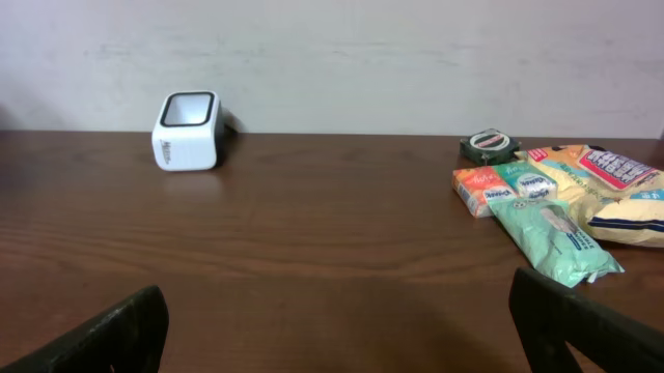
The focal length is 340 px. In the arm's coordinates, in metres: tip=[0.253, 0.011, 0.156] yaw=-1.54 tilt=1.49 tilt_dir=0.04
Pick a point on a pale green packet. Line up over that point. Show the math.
Pale green packet: pixel (565, 255)
Going straight down, the gripper lands: below the image
Offset right in the image ~ 0.212 m
Offset up in the image ~ 0.169 m
Image right, in the arm's axes = (cos(yaw), sin(yaw)) = (cos(-1.54), sin(-1.54)) = (0.031, -1.000)
Image up, in the arm's axes = (-sin(yaw), cos(yaw)) = (1.000, 0.031)
Move = offset right * image right + offset up * image up = 0.212 * (0.031, -1.000) + 0.169 * (1.000, 0.031) = (0.176, -0.207) m
New position = tip + move = (0.253, 0.011) + (0.176, -0.207) = (0.429, -0.196) m
Distance to move = sqrt(0.176**2 + (-0.207)**2) = 0.272 m
Lined up already (within 0.02 m)? 0.272 >= 0.02, so no
